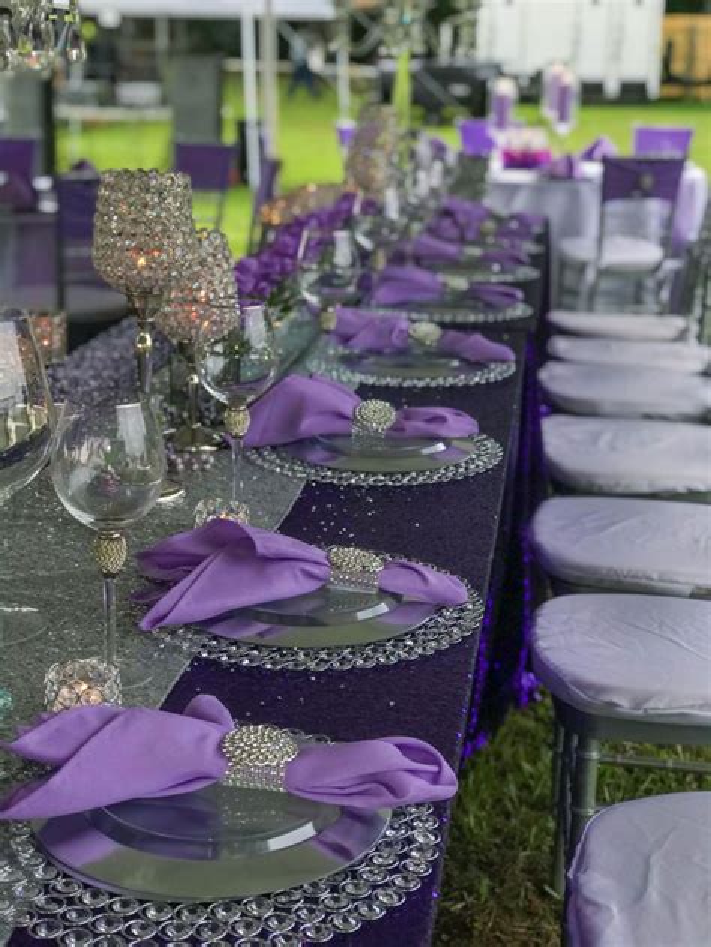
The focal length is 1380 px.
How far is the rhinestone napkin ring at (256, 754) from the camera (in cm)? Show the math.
Edge pixels: (222, 752), (298, 752)
Physical size ≈ 4.9 cm
Size in the image = 298 − 222 = 76 px
Depth = focal length × physical size / size in the image = 1380 × 4.9 / 76 = 89.0 cm
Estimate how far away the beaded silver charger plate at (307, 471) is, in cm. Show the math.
Edge pixels: (255, 464), (502, 448)
Physical size ≈ 29.6 cm
Size in the image = √((502 − 255)² + (464 − 448)²) = 248 px
Depth = focal length × physical size / size in the image = 1380 × 29.6 / 248 = 164.7 cm
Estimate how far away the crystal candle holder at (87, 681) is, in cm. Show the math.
Edge pixels: (43, 689), (120, 678)
Physical size ≈ 5.6 cm
Size in the image = √((120 − 43)² + (689 − 678)²) = 78 px
Depth = focal length × physical size / size in the image = 1380 × 5.6 / 78 = 99.1 cm
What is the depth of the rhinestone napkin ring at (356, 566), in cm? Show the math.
Edge pixels: (330, 564), (384, 564)
Physical size ≈ 4.8 cm
Size in the image = 384 − 330 = 54 px
Depth = focal length × physical size / size in the image = 1380 × 4.8 / 54 = 122.7 cm
